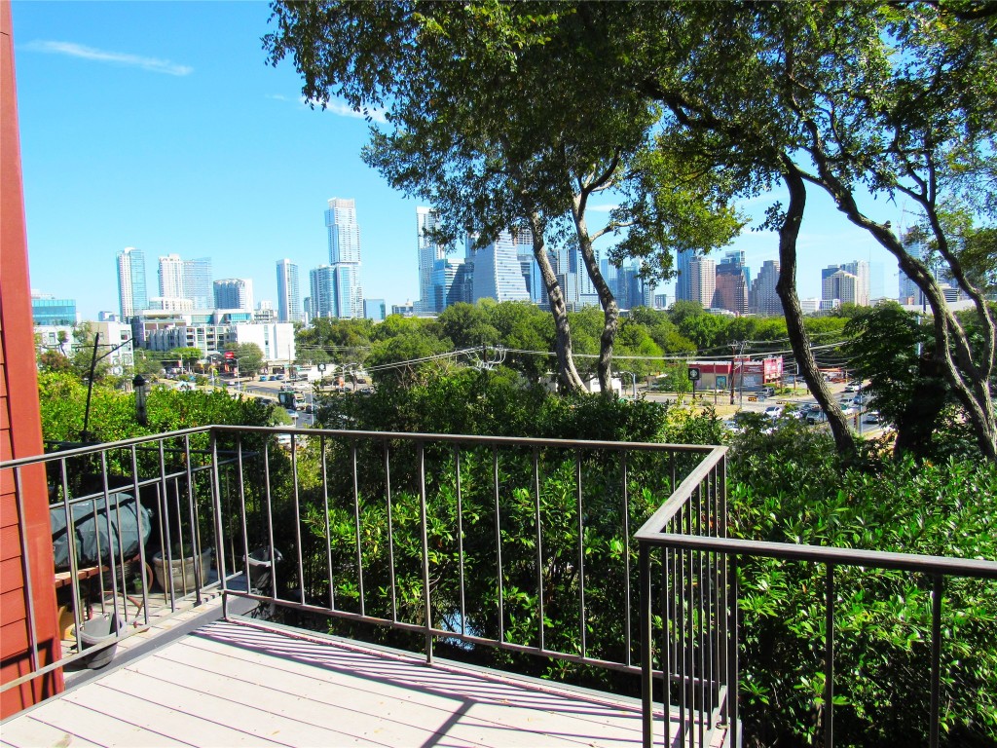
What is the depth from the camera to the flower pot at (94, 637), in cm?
310.0
